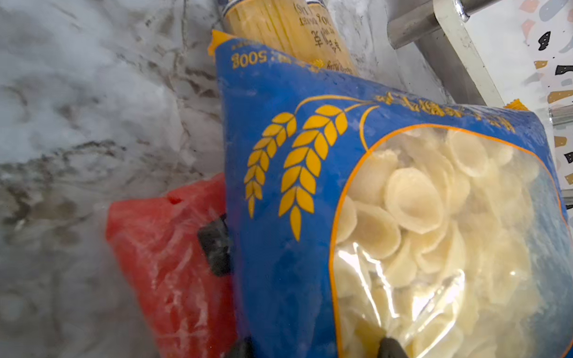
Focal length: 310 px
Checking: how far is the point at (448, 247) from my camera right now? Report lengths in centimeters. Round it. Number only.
10
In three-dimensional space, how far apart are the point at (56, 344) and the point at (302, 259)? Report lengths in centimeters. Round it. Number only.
9
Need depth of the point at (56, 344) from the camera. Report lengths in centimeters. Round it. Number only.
11
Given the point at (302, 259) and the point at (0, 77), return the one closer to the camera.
point at (302, 259)
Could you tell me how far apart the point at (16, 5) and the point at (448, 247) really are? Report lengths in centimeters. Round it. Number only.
17
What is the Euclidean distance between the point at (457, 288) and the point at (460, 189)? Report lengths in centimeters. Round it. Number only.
3
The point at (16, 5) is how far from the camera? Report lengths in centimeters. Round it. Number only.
12
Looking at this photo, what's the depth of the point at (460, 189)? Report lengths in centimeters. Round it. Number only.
11
